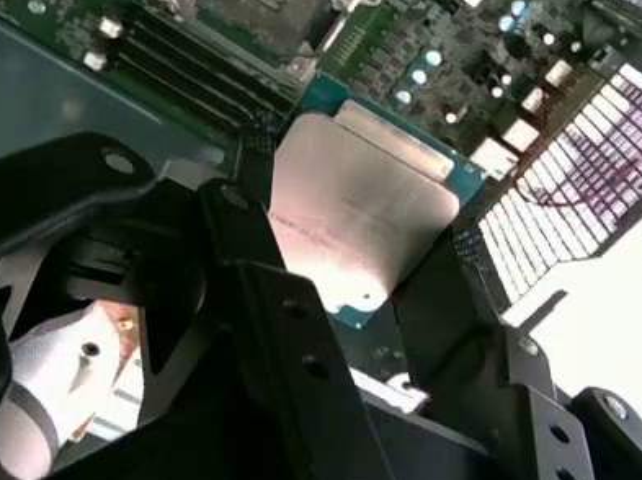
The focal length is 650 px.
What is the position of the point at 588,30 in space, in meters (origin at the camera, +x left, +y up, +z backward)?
(-0.142, 0.111, -0.349)

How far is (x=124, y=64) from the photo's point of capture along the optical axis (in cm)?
35.3

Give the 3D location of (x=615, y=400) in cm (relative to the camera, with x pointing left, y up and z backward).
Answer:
(-5.1, -2.8, -11.3)

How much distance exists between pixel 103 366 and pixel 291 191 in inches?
14.48

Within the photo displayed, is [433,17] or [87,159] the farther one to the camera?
[433,17]

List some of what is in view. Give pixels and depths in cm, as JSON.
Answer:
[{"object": "cpu", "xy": [360, 213], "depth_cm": 14.6}]

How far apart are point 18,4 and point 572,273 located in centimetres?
30.6

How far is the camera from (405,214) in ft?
0.48

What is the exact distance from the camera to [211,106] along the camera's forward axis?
368 millimetres

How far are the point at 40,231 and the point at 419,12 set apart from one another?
0.30 metres

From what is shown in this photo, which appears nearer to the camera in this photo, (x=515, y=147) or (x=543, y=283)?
(x=543, y=283)

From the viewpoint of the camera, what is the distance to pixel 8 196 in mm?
86

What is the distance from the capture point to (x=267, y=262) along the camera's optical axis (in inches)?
3.80

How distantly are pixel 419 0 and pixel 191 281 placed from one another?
283mm

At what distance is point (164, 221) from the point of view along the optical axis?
10.4cm

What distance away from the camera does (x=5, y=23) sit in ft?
1.13

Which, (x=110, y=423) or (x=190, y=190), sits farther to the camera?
(x=110, y=423)

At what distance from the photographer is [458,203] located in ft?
0.47
